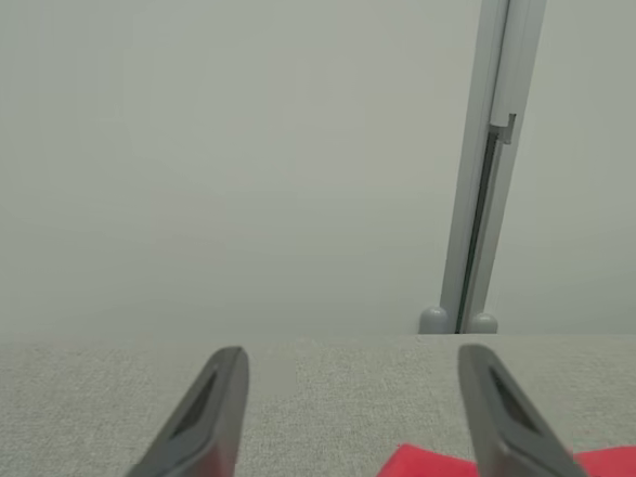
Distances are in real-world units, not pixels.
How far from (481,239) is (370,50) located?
273 mm

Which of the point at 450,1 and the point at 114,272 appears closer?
the point at 450,1

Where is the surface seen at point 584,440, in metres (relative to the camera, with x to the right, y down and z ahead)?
(0.153, 0.114, 0.276)

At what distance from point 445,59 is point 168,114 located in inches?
12.88

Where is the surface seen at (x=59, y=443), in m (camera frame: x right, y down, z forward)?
(-0.140, 0.111, 0.284)

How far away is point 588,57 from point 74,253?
26.44 inches

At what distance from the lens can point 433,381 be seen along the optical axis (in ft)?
1.130

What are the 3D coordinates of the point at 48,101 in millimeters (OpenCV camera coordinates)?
(-303, -152, 650)

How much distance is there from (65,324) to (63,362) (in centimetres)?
40.1

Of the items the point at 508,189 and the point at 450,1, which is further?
the point at 508,189

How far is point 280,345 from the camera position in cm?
40.1

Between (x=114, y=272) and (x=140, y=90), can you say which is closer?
(x=140, y=90)

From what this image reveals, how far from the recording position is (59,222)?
2.282ft

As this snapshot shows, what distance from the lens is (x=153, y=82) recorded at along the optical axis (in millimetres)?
645

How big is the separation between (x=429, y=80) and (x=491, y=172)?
0.137m

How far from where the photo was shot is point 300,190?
685 mm

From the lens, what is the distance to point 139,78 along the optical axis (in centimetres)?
64.3

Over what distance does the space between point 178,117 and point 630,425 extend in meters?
0.563

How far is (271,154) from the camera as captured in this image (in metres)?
0.671

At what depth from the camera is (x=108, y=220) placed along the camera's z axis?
2.281ft

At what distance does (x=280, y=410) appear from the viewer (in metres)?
0.312
